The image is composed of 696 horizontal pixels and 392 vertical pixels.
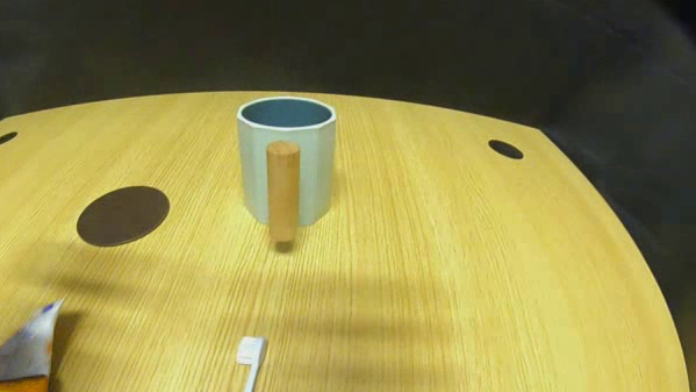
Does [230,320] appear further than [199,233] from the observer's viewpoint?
No

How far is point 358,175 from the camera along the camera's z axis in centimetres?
44.0

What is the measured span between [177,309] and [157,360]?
0.051m

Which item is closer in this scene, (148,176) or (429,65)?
(148,176)

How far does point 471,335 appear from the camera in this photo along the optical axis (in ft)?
0.898

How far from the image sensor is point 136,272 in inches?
10.93

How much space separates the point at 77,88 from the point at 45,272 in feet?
1.589

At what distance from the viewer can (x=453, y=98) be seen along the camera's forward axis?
2.062 feet

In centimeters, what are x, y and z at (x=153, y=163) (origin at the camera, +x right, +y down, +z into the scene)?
(-23.9, -5.6, 42.8)

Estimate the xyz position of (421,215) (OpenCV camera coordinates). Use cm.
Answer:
(7.9, 2.0, 39.7)

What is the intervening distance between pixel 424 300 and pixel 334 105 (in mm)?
407

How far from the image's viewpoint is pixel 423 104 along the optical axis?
2.132 ft

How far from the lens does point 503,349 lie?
0.266m

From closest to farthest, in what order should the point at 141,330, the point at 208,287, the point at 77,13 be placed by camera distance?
the point at 141,330 → the point at 208,287 → the point at 77,13

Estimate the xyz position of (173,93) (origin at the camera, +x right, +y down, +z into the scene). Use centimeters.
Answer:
(-29.3, -22.6, 60.9)

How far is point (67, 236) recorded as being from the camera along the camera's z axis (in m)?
0.304

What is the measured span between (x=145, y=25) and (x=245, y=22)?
0.532 feet

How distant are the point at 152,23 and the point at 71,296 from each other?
19.68 inches

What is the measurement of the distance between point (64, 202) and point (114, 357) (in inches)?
10.33

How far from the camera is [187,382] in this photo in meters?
0.201

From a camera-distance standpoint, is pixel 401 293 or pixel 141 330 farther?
pixel 401 293

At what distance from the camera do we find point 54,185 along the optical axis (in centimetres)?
38.1

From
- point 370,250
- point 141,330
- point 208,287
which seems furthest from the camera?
point 370,250
